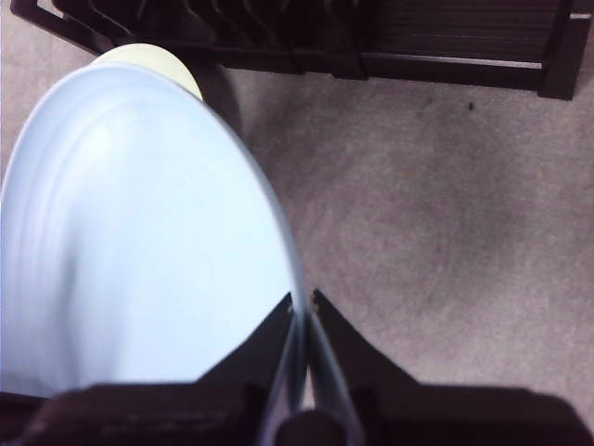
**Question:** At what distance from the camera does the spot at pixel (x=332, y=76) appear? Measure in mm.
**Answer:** Approx. 289mm

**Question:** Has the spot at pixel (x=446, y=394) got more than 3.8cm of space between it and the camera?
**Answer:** Yes

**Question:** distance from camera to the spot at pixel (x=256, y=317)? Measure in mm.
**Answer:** Approx. 147mm

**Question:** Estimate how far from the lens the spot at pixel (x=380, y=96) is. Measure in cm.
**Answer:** Approx. 27.2cm

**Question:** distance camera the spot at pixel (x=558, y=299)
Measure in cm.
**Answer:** Approx. 21.6cm

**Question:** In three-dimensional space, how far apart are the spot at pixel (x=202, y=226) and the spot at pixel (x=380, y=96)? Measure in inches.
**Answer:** Approx. 6.5in

